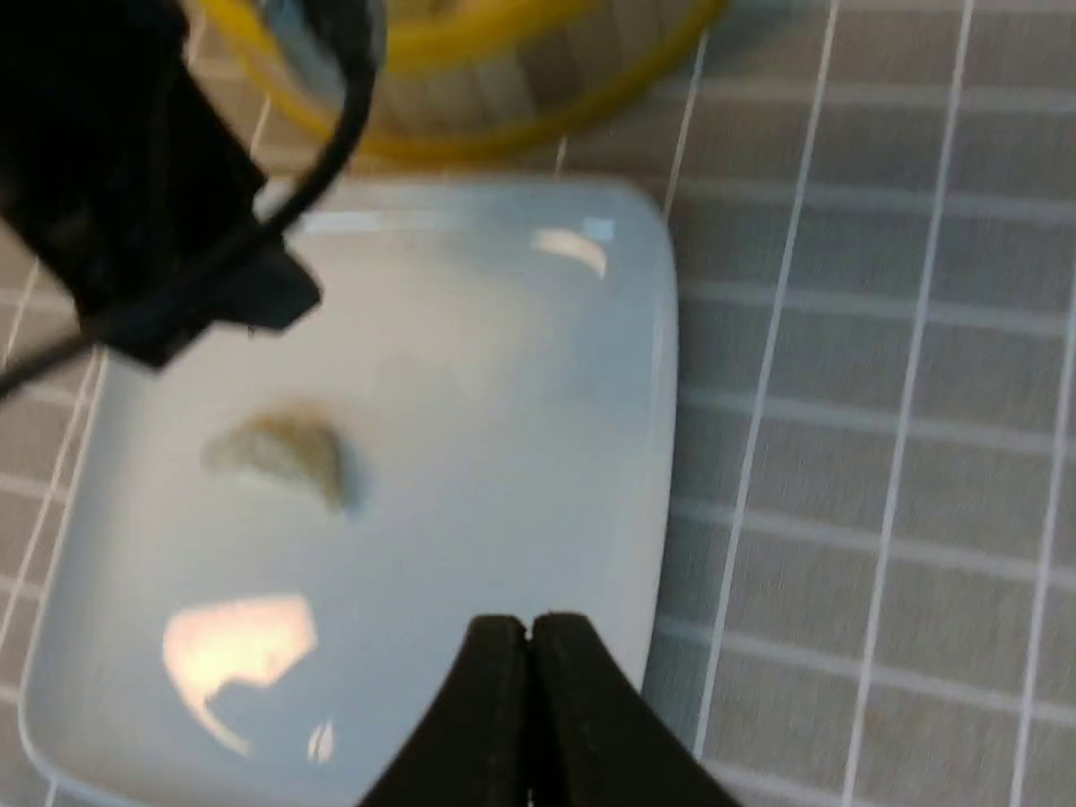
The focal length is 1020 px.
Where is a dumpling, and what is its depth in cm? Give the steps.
Position in the image: (284, 454)
Edge pixels: (278, 480), (301, 411)
Span in the image = √((301 - 278)² + (480 - 411)²) = 73 px
Physical span ≈ 3.0 cm
Depth = focal length · physical span / span in the image = 1020 · 3.0 / 73 = 41.9 cm
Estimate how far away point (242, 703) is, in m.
0.383
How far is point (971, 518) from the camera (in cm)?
33.4
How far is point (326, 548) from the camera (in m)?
0.392
